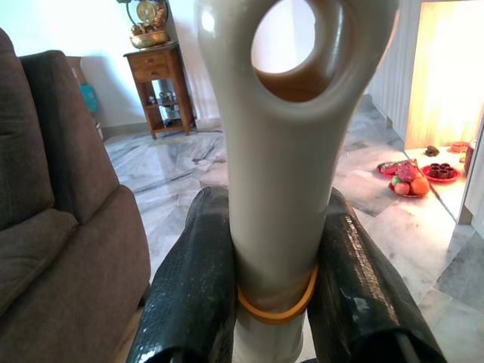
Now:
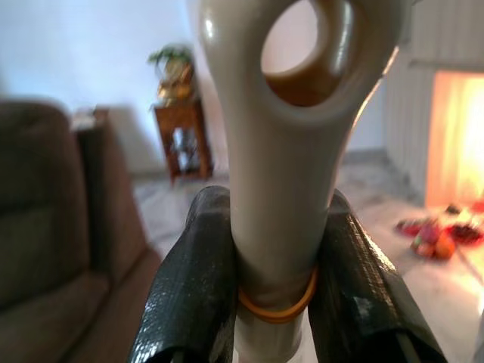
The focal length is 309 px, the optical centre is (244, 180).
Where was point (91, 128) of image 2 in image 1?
[37, 55]
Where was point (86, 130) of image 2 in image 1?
[31, 57]
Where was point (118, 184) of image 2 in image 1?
[77, 118]
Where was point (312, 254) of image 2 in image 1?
on the gripper
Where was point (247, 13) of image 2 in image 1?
moved
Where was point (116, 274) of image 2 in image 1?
[83, 211]
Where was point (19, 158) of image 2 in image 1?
out of view
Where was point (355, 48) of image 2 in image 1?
on the gripper
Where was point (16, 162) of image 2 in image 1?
out of view
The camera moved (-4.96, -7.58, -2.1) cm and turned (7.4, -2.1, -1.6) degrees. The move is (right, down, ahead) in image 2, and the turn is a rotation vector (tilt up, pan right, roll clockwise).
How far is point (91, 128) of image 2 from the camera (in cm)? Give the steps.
Match in image 1: (37, 55)
Lens distortion: small
Without the rotation = (37, 55) rotated by (-7.4, 2.1, 1.6) degrees = (64, 96)
Shift in y = 96 - 128 = -32 px
Pixels from centre = 96 - 180 = -84 px
Depth = (focal length × move down - pixels from centre × move ahead) / shift = (309 × (-7.58) - (-84) × (-2.1)) / (-32) = (-2342.22 - 176.4) / (-32) = -2518.62 / (-32) = 78.7 cm
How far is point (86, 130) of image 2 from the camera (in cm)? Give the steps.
Match in image 1: (31, 57)
Lens distortion: small
Without the rotation = (31, 57) rotated by (-7.4, 2.1, 1.6) degrees = (58, 98)
Shift in y = 98 - 130 = -32 px
Pixels from centre = 98 - 180 = -82 px
Depth = (focal length × move down - pixels from centre × move ahead) / shift = (309 × (-7.58) - (-82) × (-2.1)) / (-32) = (-2342.22 - 172.2) / (-32) = -2514.42 / (-32) = 78.6 cm
